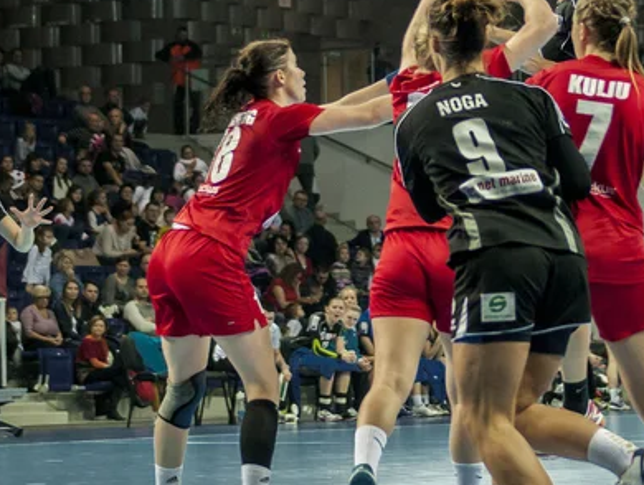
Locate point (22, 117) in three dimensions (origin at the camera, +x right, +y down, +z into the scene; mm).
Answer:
(-4326, -1800, 24653)

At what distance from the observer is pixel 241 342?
722 centimetres

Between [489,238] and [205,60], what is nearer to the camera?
[489,238]

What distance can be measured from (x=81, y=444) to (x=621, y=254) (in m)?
9.60

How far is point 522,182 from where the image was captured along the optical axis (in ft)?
17.7

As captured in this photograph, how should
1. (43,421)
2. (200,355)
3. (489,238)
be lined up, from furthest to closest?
(43,421) > (200,355) > (489,238)

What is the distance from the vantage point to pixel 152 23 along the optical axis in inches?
1190

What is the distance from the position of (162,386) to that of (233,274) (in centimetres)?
1185

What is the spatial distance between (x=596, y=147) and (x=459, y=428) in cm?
127

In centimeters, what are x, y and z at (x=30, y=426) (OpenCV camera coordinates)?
(-316, 199, 1855)

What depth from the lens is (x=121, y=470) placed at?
11.6 metres

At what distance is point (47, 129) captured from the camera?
24727 mm

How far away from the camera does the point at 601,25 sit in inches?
243

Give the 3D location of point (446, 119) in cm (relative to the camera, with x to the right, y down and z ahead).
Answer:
(40, -40, 552)

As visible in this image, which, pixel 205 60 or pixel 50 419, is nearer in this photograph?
pixel 50 419

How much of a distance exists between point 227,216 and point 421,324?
1.13 meters

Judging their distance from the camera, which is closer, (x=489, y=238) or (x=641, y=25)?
(x=489, y=238)

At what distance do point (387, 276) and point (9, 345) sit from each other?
1255 centimetres

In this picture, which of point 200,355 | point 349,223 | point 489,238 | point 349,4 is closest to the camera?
point 489,238

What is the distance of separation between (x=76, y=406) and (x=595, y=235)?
46.1ft

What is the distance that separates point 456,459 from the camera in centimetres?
677

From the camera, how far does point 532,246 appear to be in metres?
5.34

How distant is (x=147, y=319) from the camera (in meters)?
19.2
